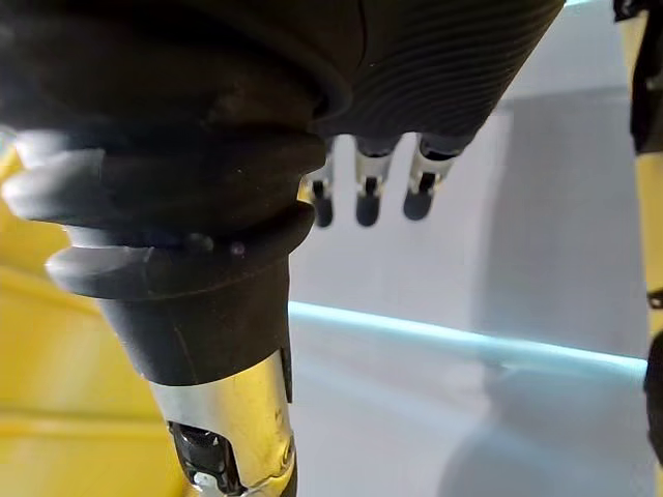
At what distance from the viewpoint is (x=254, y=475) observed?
0.088 metres

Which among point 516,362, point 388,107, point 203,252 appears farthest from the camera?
point 516,362

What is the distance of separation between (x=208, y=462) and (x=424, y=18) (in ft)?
0.376

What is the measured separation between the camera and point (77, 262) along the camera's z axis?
58 mm

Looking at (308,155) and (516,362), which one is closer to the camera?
(308,155)

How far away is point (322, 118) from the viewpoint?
0.072m

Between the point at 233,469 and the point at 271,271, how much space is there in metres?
0.058

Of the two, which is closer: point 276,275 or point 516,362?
point 276,275

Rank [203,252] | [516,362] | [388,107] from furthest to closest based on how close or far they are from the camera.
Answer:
[516,362]
[388,107]
[203,252]

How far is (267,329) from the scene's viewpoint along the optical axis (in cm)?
7.7

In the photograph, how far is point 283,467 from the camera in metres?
0.092

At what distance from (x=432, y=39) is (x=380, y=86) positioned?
1.5 cm

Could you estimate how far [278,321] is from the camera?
79 millimetres

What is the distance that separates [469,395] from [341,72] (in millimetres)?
809

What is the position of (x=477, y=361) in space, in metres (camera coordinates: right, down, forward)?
(0.359, 0.236, 0.739)

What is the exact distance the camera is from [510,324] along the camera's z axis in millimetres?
739

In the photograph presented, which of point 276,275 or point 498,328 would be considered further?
point 498,328

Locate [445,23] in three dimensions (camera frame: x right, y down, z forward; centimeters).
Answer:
(2.4, -4.6, 6.1)

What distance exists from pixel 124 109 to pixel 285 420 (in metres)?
0.084

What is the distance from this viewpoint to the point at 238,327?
2.85 inches

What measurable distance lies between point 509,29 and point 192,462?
126 mm

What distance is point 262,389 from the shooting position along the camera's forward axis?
0.269 ft

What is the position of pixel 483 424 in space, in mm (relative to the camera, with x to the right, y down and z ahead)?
(348, 355, 688)
